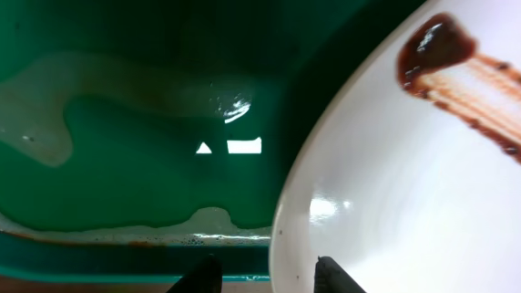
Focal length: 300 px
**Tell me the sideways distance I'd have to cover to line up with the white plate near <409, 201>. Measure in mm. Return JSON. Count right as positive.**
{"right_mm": 56}

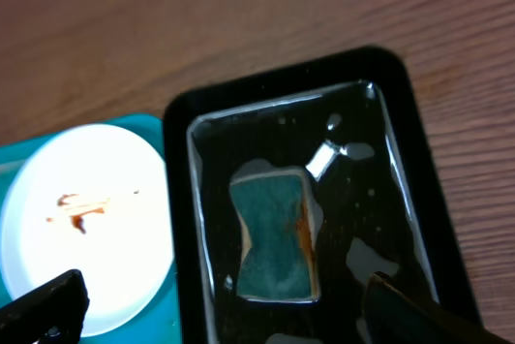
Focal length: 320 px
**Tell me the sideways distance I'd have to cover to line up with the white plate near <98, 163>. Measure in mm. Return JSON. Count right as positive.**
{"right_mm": -124}

